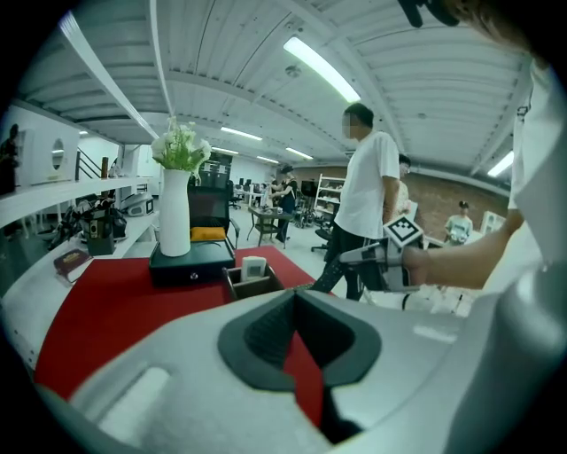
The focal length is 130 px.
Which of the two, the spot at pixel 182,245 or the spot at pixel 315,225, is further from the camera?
The spot at pixel 315,225
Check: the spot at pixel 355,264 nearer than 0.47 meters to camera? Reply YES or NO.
YES
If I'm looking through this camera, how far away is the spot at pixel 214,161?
4.83 meters
